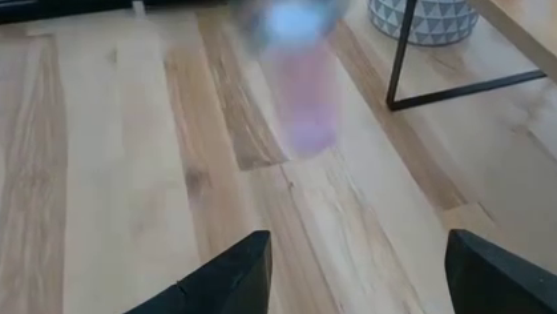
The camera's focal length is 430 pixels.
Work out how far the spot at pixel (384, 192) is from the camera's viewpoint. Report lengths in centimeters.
The spot at pixel (384, 192) sits about 33.6 cm away.
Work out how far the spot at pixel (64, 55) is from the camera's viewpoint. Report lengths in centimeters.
The spot at pixel (64, 55) sits about 47.5 cm away.
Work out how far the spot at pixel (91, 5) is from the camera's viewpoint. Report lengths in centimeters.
The spot at pixel (91, 5) sits about 52.7 cm away.
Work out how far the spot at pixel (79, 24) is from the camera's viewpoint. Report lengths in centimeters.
The spot at pixel (79, 24) sits about 51.5 cm away.
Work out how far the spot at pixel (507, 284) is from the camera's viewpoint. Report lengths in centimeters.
The spot at pixel (507, 284) sits about 7.2 cm away.
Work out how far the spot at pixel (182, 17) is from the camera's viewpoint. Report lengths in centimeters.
The spot at pixel (182, 17) sits about 52.0 cm away.
